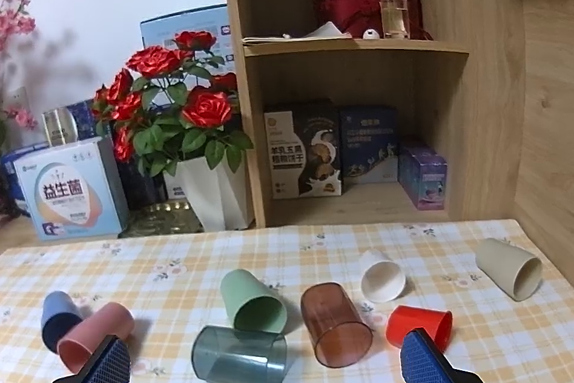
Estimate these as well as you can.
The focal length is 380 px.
If the column index for the green cup @ (x=246, y=299) were accidentally copied from the brown cup @ (x=340, y=334), would it be too large or too small, with columns numbered left to right? Format: JSON
Answer: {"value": "too large"}
Which vertical rule-of-thirds line is the pink cup @ (x=111, y=320) nearer to: right or left? Format: JSON
Answer: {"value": "left"}
If tape were laid horizontally from the left edge of the picture, which would it reach only using more tape, the white cup @ (x=384, y=279) or the pink cup @ (x=111, y=320)? Format: JSON
Answer: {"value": "the white cup"}
Would turning the camera right reduce the error in centring the red cup @ (x=438, y=323)? Format: JSON
Answer: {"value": "yes"}
From the camera's view, is it untrue that the red cup @ (x=438, y=323) is not to the left of the blue cup @ (x=61, y=315)? Format: JSON
Answer: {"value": "no"}
Starting from the centre of the picture, which direction leads away from the white cup @ (x=384, y=279), left or right? Format: JSON
Answer: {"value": "left"}
